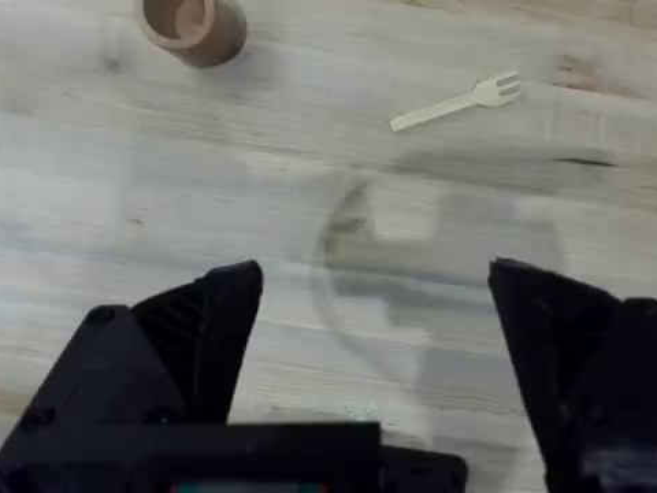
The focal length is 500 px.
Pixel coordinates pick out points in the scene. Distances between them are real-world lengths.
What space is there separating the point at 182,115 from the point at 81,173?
0.331 ft

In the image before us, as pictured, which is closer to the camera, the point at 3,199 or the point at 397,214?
the point at 397,214

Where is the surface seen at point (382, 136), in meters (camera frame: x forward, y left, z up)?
(0.417, -0.046, 0.093)

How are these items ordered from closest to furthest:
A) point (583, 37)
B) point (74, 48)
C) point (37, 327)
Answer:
point (583, 37) < point (74, 48) < point (37, 327)

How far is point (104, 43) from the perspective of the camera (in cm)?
43.1

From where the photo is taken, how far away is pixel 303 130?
423 mm

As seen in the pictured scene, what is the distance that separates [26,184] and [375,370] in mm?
341

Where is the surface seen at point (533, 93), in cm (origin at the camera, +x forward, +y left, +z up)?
(40.0, -16.9, 12.7)

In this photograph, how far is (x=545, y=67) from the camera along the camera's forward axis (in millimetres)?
396

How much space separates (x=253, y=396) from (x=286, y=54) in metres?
0.30

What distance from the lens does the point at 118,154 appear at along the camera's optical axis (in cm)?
44.1

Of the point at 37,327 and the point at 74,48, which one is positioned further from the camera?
the point at 37,327

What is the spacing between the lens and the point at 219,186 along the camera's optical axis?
0.44 metres

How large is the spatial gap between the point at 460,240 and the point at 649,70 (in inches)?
8.19

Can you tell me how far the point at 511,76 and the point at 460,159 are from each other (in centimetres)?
7.9

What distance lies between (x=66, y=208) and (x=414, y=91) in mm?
313

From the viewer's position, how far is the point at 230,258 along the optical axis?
1.455 feet

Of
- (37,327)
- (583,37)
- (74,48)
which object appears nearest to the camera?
(583,37)

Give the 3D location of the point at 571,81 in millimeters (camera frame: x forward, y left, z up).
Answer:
(395, -200, 136)

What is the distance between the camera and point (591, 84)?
1.292 feet

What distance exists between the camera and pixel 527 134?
0.40 meters

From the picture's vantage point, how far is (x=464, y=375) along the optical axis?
436 mm

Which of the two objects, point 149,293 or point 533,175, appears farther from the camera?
point 149,293
